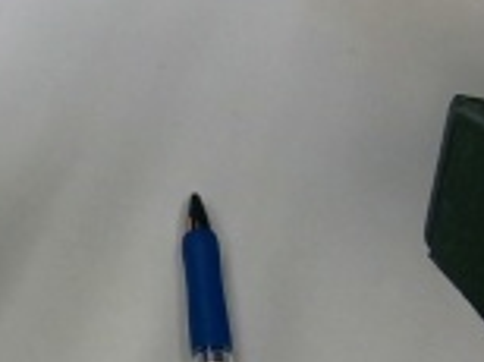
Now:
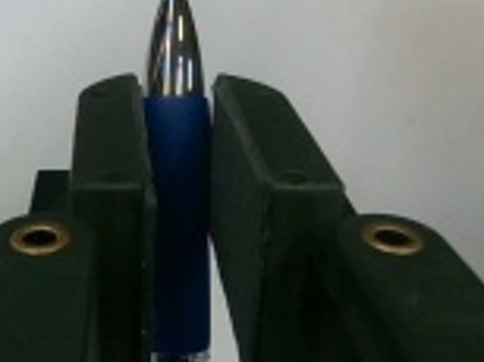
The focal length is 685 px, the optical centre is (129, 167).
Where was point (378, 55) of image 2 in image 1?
out of view
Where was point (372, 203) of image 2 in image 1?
[314, 123]
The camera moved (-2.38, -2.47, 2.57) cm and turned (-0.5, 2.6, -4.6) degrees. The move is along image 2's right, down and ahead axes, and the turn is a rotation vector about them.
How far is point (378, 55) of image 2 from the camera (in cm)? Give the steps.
Same point in image 1: out of view, so can't triangulate
Depth: about 27.1 cm
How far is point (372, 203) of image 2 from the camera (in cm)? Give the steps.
Same point in image 1: (314, 123)
Lens distortion: small
With the camera's turn undone = (314, 123) rotated by (0.5, -2.6, 4.6) degrees = (284, 131)
Shift in x = 284 - 372 = -88 px
Pixels from centre = 284 - 129 = 155 px
Depth = (focal length * move right - pixels from centre * move ahead) / shift = (685 * (-2.38) - 155 * 2.57) / (-88) = (-1630.3 - 398.35) / (-88) = -2028.65 / (-88) = 23.1 cm
